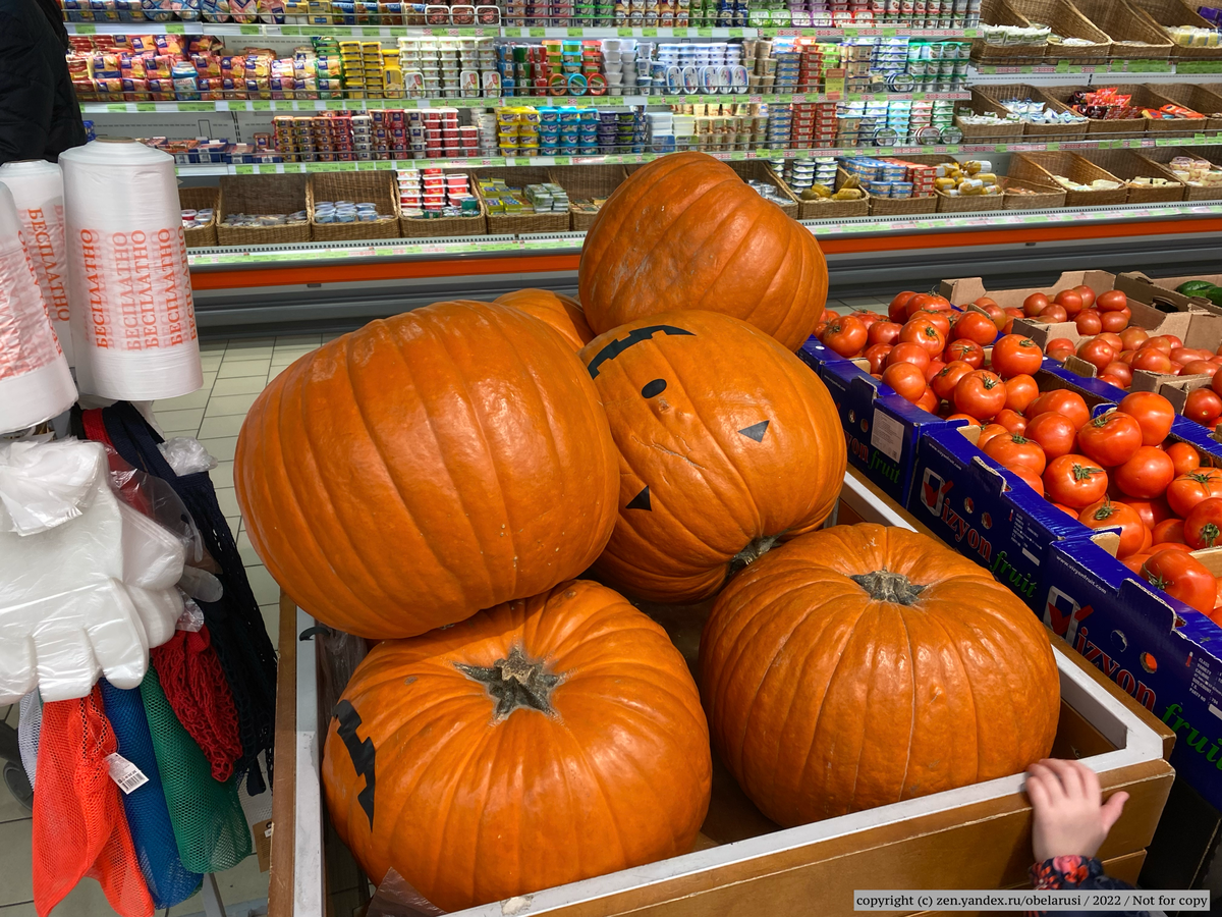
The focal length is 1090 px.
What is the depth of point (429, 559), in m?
0.966
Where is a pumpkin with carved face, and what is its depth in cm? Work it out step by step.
Pixel: (710, 450)
Edges: (705, 597), (713, 313)
Size in pixels = sqrt((713 - 705)^2 + (597 - 313)^2) = 284 px
Physical size: about 29.9 cm
Distance = focal length * physical size / size in pixels = 1090 * 29.9 / 284 = 114.8 cm
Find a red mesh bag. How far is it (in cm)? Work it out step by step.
Pixel: (201, 697)
Edges: (175, 631), (231, 775)
Size in pixels = sqrt((231 - 175)^2 + (775 - 631)^2) = 155 px
Physical size: about 17.2 cm
Distance = focal length * physical size / size in pixels = 1090 * 17.2 / 155 = 121.0 cm
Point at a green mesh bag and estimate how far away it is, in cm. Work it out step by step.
Pixel: (195, 790)
Edges: (146, 675), (228, 868)
Size in pixels = sqrt((228 - 146)^2 + (868 - 675)^2) = 210 px
Physical size: about 23.7 cm
Distance = focal length * physical size / size in pixels = 1090 * 23.7 / 210 = 123.0 cm
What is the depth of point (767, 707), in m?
1.052
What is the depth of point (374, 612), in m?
0.997
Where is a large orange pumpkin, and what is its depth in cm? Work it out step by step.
Pixel: (428, 471)
Edges: (248, 519), (604, 420)
Size in pixels = sqrt((604 - 248)^2 + (519 - 420)^2) = 370 px
Physical size: about 33.1 cm
Distance = focal length * physical size / size in pixels = 1090 * 33.1 / 370 = 97.5 cm
